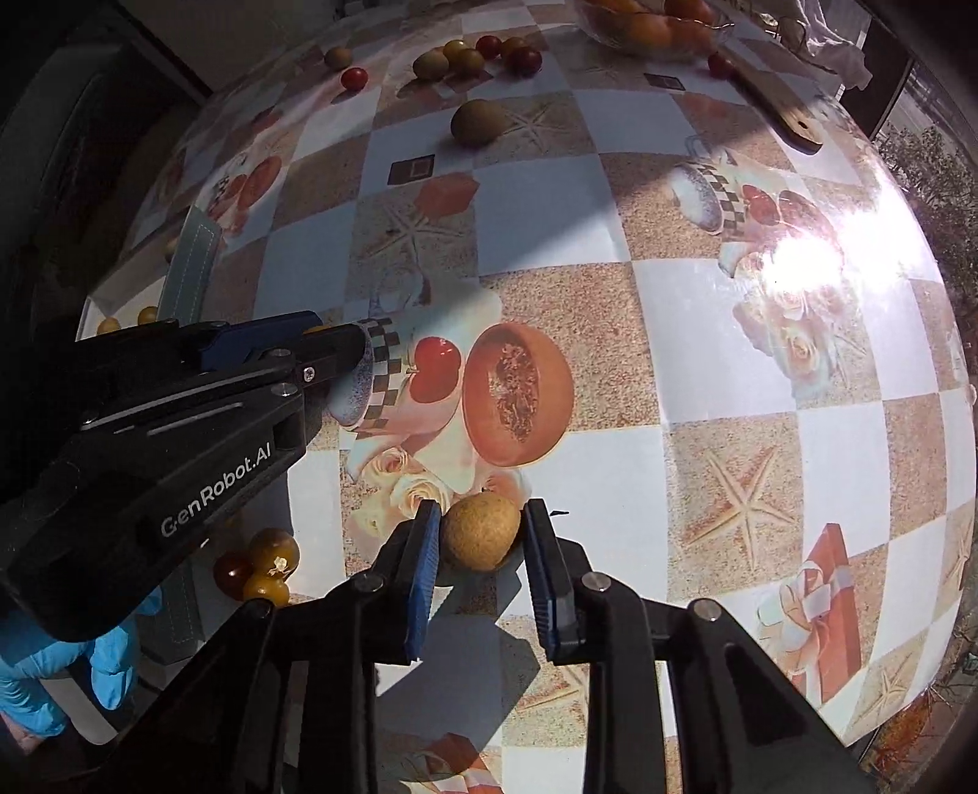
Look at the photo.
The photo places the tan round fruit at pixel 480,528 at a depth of 10.9 cm.
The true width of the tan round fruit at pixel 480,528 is 2.2 cm.
